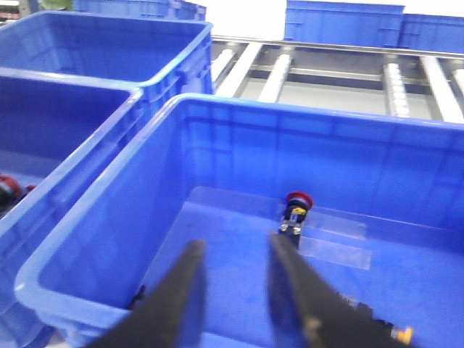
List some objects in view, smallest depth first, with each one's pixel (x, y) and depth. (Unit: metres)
1. blue plastic bin: [385, 228], 0.500 m
2. red black part: [299, 196], 0.506 m
3. blue plastic bin: [58, 135], 0.595 m
4. blue plastic bin: [166, 59], 0.817 m
5. blue plastic bin: [365, 25], 1.327 m
6. blue plastic bin: [420, 32], 1.551 m

